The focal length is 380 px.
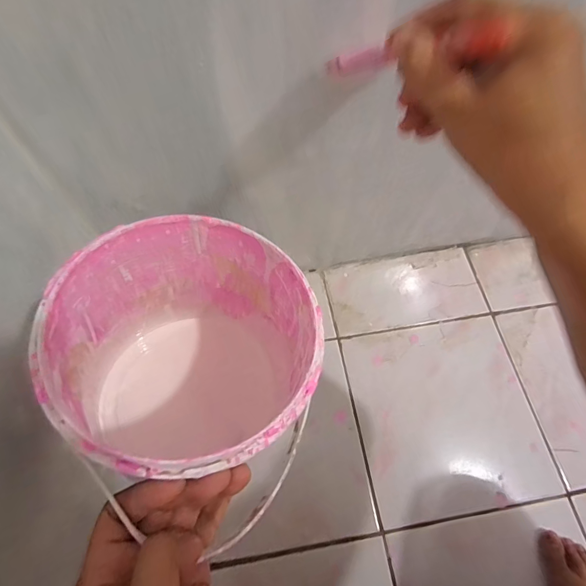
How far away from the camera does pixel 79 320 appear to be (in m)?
0.282

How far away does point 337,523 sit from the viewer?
1.953 feet

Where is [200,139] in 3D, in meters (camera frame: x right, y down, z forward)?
(-0.099, -0.165, 0.389)

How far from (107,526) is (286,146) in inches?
14.70

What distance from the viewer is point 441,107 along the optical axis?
201 millimetres

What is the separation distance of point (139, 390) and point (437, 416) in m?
0.509

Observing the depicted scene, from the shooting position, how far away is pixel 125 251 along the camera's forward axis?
28.9cm

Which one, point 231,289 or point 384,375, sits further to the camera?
point 384,375

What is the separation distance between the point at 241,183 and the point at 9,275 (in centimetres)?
26.1

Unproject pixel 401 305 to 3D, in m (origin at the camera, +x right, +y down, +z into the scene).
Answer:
(0.206, 0.021, 0.729)

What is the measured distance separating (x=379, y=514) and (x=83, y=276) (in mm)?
563

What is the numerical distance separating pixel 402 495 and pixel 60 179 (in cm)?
65.3

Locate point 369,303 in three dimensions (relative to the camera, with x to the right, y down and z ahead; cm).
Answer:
(14.5, 1.9, 72.7)

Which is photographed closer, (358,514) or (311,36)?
(311,36)

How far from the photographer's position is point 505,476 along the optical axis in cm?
63.4

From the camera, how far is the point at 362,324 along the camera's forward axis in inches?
28.00

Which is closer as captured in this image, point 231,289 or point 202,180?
point 231,289

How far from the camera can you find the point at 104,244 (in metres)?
0.263

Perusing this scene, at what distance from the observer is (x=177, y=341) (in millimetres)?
416

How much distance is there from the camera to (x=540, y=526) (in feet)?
1.972

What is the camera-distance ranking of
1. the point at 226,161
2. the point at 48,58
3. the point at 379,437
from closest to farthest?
1. the point at 48,58
2. the point at 226,161
3. the point at 379,437

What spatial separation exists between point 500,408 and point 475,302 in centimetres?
18.9

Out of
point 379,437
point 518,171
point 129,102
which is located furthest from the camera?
point 379,437
